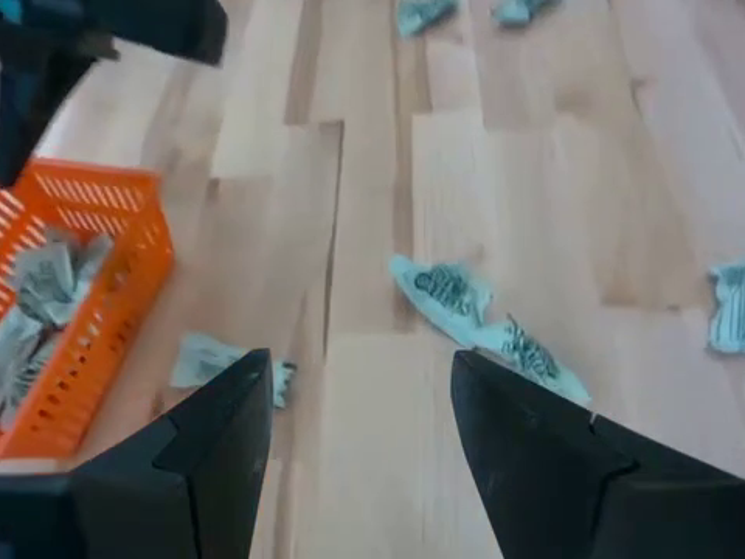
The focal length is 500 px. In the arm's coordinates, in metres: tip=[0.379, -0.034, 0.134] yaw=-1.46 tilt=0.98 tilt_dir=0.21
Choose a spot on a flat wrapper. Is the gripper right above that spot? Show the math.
Flat wrapper: pixel (477, 315)
Going straight down, the gripper lands at: (386, 504)
Gap right in the picture ≈ 0.049 m
Gap up in the picture ≈ 0.079 m
Picture right, in the arm's axes = (cos(yaw), sin(yaw)) = (cos(-1.46), sin(-1.46)) = (0.111, -0.994)
Picture up, in the arm's axes = (-sin(yaw), cos(yaw)) = (0.994, 0.111)
Move = gap right × picture right + gap up × picture up = 0.049 × (0.111, -0.994) + 0.079 × (0.994, 0.111) = (0.084, -0.040) m
New position = tip + move = (0.379, -0.034) + (0.084, -0.040) = (0.463, -0.074) m
Length of the move = √(0.084² + (-0.040)²) = 0.093 m
Lined up (within 0.02 m)? 0.093 ≥ 0.02, so no
